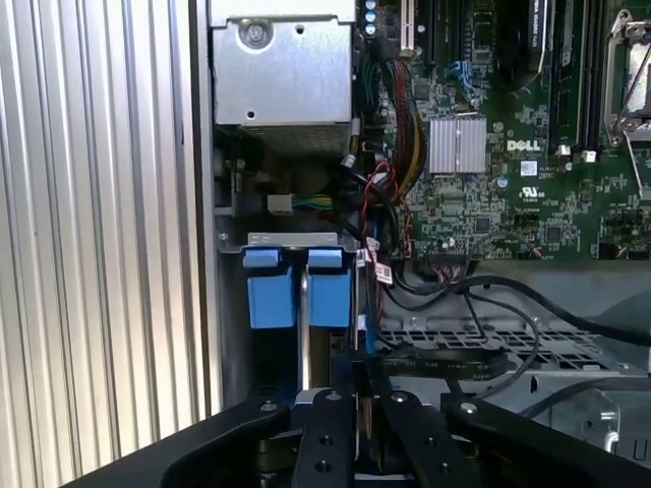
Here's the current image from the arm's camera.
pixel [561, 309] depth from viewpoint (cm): 33
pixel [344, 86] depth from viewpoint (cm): 18
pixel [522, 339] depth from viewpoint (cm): 33
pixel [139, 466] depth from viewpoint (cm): 8
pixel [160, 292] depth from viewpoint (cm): 36
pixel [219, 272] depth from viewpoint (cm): 19
